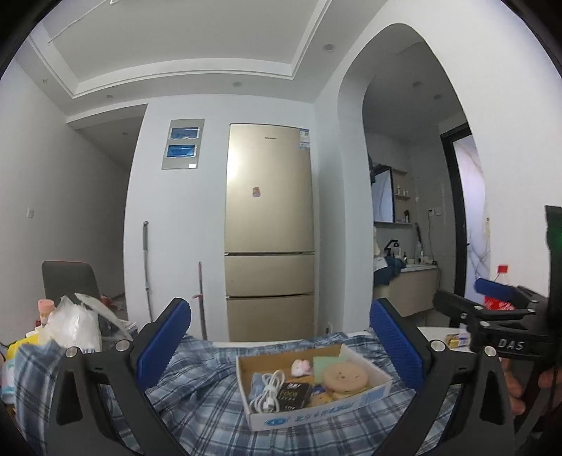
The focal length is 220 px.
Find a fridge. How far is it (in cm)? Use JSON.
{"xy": [268, 217], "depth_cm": 123.1}
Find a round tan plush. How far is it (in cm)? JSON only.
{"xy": [342, 377], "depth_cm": 30.0}
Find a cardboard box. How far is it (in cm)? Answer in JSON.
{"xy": [262, 363], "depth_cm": 38.8}
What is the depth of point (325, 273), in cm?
171.5
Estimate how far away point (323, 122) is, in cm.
171.3
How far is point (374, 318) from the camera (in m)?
0.107
